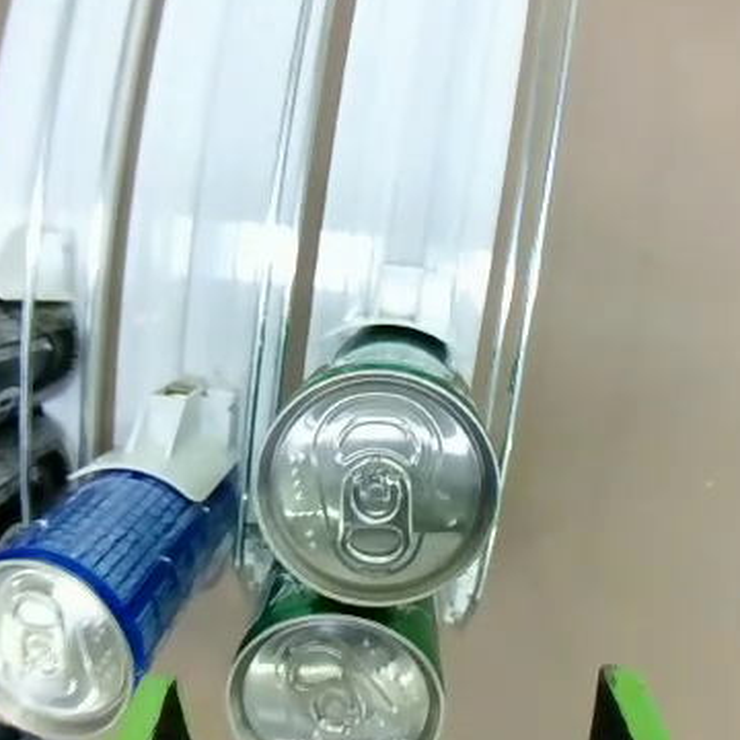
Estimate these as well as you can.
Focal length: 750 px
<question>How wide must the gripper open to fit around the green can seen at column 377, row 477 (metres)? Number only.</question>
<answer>0.051</answer>
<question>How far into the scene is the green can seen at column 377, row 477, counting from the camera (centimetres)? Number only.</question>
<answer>15.3</answer>
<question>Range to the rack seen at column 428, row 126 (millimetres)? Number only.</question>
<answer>260</answer>
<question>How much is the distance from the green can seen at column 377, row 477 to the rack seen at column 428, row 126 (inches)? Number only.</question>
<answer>6.5</answer>
